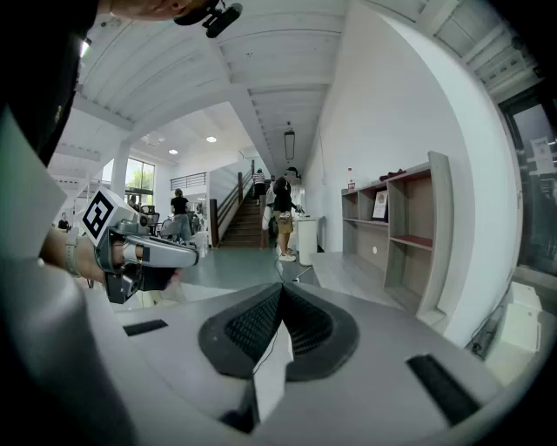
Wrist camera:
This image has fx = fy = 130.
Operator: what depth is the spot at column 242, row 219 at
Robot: 373.7 centimeters
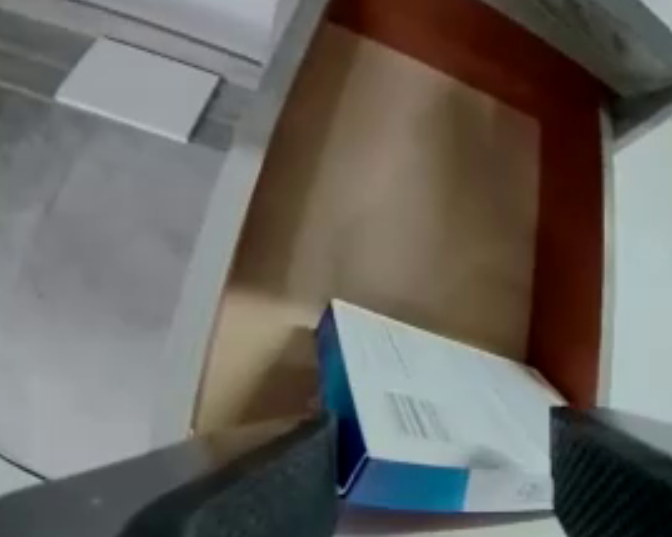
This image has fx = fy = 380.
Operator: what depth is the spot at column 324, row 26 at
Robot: 21.2 centimeters
